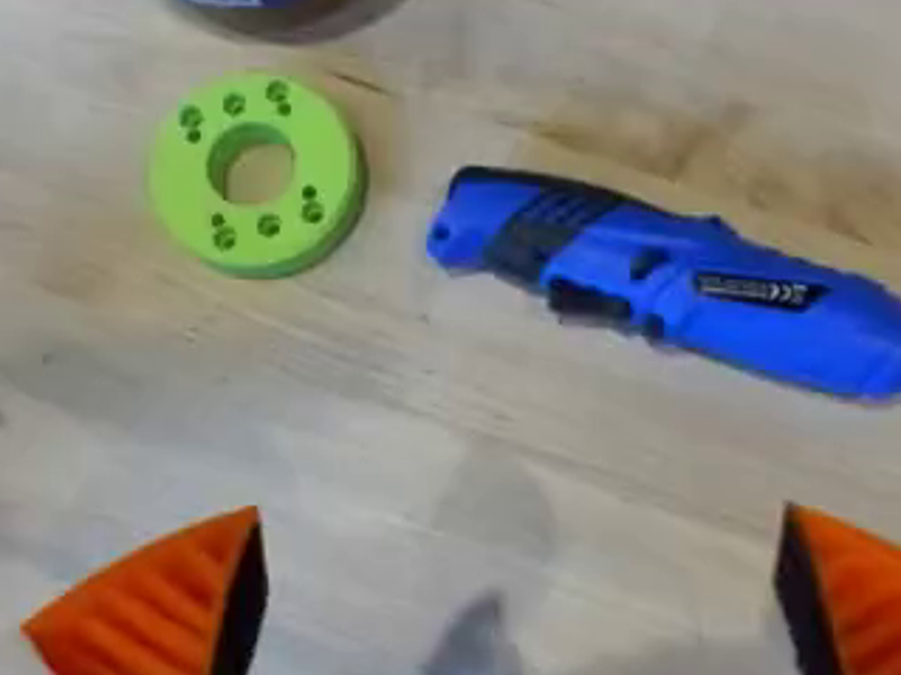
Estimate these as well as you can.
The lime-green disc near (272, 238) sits 43.3 cm from the camera.
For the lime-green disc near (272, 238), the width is 9.2 cm.
